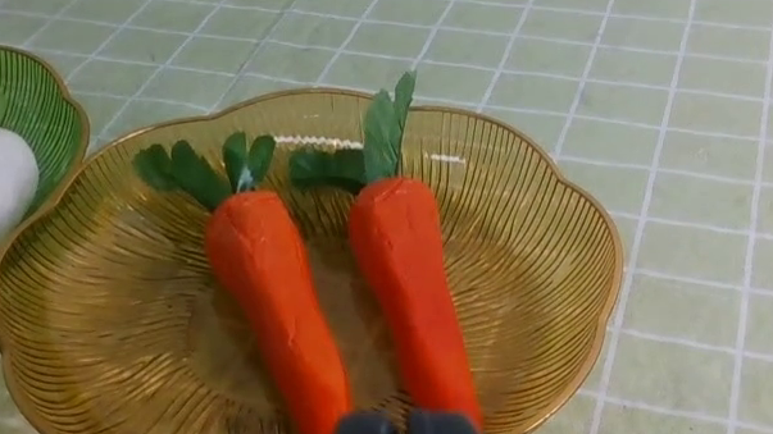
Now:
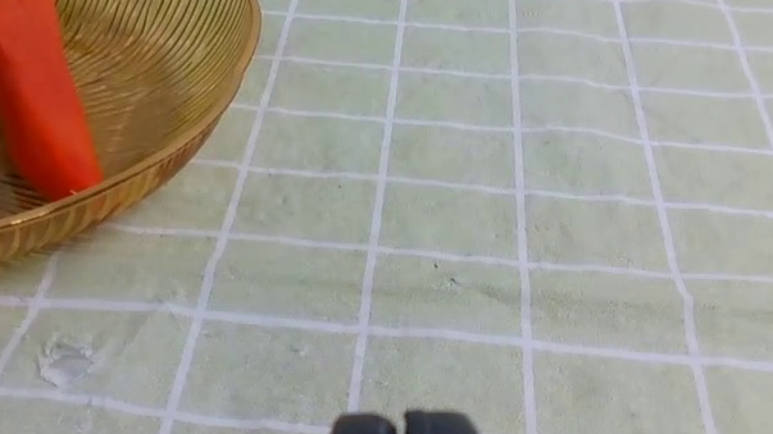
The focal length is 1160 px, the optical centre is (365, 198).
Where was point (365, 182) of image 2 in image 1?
[716, 425]
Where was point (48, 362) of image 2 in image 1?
out of view
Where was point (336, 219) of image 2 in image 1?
out of view
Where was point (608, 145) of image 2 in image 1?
out of view
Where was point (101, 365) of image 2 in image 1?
out of view
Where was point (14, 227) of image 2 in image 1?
out of view
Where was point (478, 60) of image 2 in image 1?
out of view
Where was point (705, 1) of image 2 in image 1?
out of view
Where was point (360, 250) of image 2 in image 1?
out of view
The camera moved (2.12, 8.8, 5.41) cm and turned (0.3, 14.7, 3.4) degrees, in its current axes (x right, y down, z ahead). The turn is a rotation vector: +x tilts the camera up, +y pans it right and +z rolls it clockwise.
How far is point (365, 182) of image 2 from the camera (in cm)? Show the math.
Same point in image 1: (716, 425)
Lens distortion: small
With the camera's turn undone = (716, 425) rotated by (-0.3, -14.7, -3.4) degrees = (421, 410)
Disparity in y = 410 - 182 = 228 px
Pixels from centre = 410 - 198 = 212 px
Depth = (focal length * move down - pixels from centre * move ahead) / disparity = (1160 * 8.8 - 212 * 5.41) / 228 = (10208 - 1146.92) / 228 = 9061.08 / 228 = 39.7 cm
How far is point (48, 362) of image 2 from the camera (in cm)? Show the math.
Same point in image 1: out of view, so can't triangulate
Depth by eye ≈ 32.0 cm
